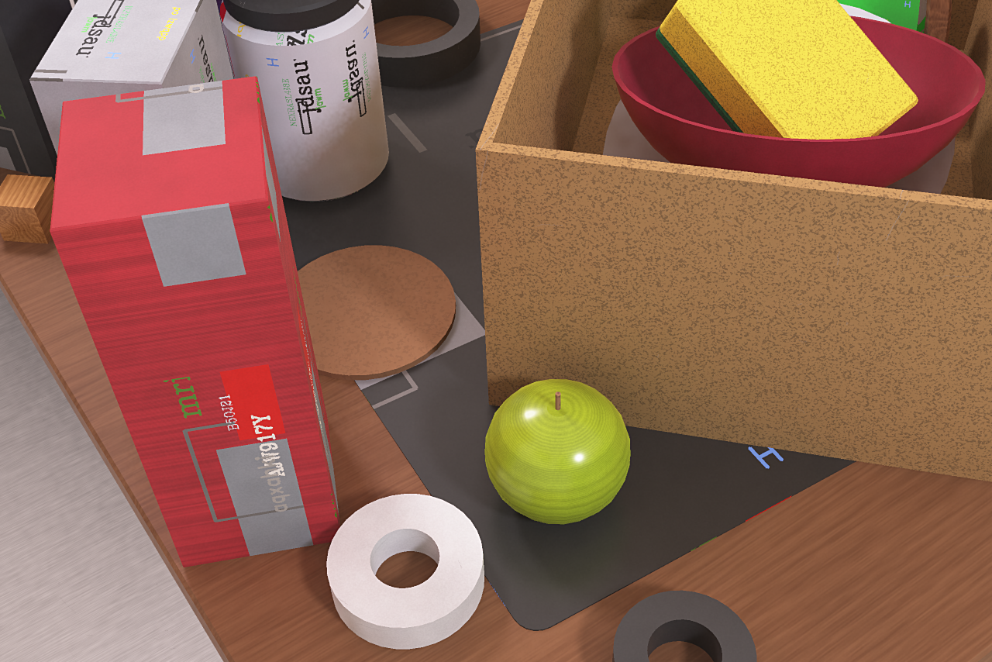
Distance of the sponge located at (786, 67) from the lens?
24.0 inches
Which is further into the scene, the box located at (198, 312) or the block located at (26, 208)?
the block
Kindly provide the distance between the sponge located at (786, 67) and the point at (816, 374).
6.1 inches
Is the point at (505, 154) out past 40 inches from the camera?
no
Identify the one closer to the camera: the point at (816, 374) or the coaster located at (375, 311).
the point at (816, 374)
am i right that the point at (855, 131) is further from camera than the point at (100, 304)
yes
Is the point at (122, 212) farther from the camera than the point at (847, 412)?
no
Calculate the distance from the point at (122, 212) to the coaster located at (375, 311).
10.6 inches
